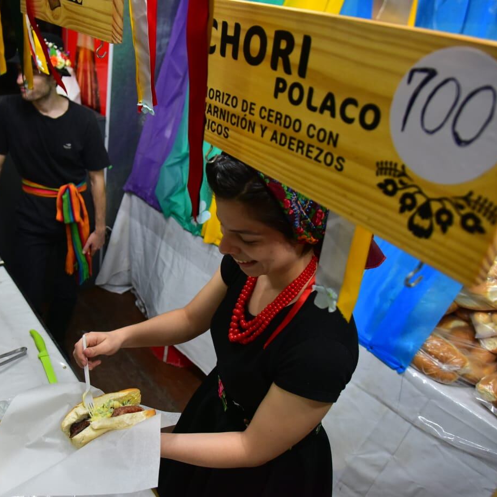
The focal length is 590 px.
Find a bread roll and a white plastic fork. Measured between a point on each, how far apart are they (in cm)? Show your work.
Bread roll: at (104, 420), depth ≈ 109.6 cm
White plastic fork: at (87, 381), depth ≈ 118.3 cm
Gap in the image plane ≈ 6.9 cm
Depth gap = 118.3 − 109.6 = 8.7 cm
Total distance = √(gap in the image plane² + depth gap²) = √(6.9² + 8.7²) = 11.1 cm
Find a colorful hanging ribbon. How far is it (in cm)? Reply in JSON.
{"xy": [71, 222], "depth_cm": 241.7}
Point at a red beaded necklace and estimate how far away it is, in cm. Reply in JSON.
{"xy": [269, 310], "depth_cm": 113.2}
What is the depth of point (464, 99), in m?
0.59
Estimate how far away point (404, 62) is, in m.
0.63
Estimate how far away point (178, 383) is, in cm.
260.7
